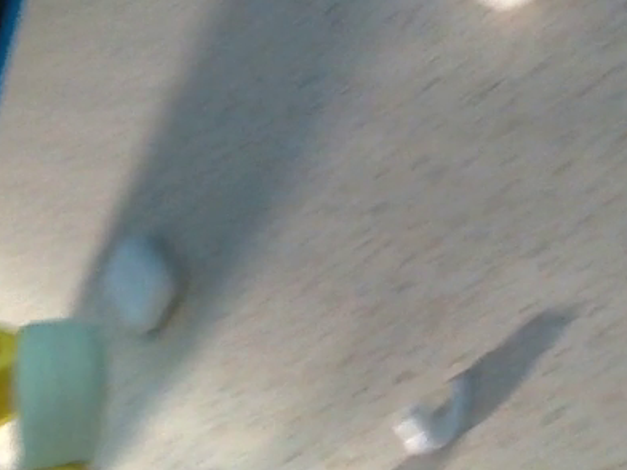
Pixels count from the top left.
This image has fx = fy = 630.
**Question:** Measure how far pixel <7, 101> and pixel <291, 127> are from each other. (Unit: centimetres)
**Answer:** About 42.4 centimetres.

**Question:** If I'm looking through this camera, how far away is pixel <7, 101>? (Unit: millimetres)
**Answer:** Roughly 630 millimetres.

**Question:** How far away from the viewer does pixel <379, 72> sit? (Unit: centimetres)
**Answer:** Close to 29.7 centimetres.

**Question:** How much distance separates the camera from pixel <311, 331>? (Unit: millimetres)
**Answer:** It's roughly 291 millimetres from the lens.

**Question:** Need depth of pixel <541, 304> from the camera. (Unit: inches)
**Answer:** Depth: 8.6 inches.

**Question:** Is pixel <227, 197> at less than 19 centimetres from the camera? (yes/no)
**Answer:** No.

